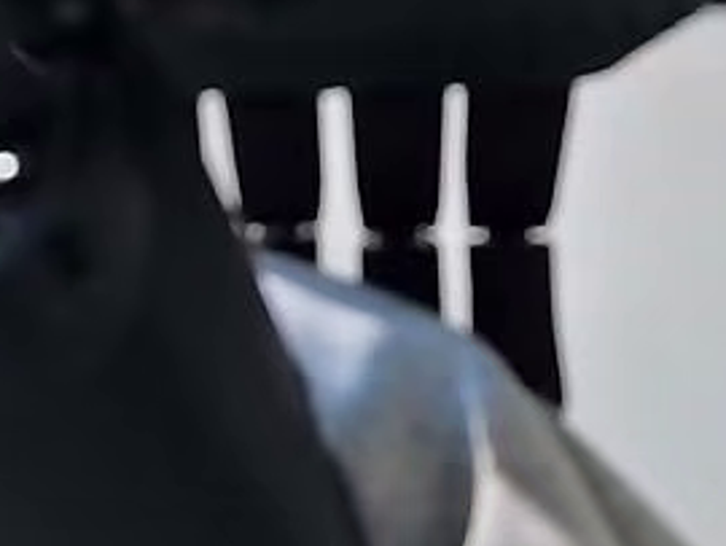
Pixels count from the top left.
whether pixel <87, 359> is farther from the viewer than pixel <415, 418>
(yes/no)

No.

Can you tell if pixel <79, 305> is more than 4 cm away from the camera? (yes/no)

Yes.

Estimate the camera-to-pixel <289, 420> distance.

Around 7.6 cm.

